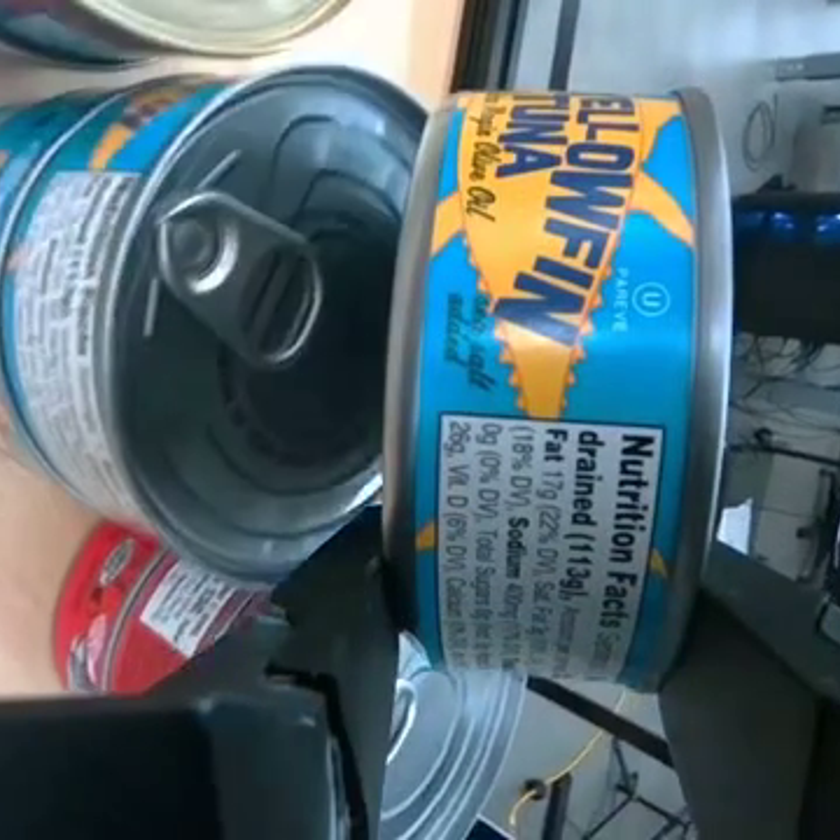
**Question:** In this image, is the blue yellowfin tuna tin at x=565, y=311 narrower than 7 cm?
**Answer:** yep

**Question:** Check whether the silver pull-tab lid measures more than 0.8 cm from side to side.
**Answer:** yep

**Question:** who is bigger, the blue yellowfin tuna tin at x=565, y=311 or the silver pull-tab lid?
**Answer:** blue yellowfin tuna tin

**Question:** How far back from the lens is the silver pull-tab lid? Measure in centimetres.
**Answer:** 11.1

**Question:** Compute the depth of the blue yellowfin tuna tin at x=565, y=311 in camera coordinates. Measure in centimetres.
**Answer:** 7.6

